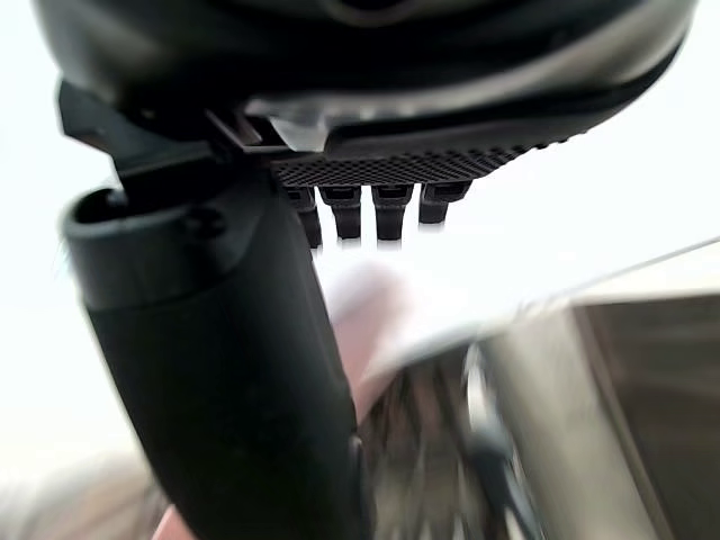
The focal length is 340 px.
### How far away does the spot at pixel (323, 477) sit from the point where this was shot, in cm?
Approx. 6.5 cm

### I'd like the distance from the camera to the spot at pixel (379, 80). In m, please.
Approx. 0.048 m

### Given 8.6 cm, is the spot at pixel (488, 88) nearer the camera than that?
Yes

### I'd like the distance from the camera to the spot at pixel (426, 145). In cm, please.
Approx. 6.5 cm

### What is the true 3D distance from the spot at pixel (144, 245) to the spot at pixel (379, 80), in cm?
Approx. 3.9 cm

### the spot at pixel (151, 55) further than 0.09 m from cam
No

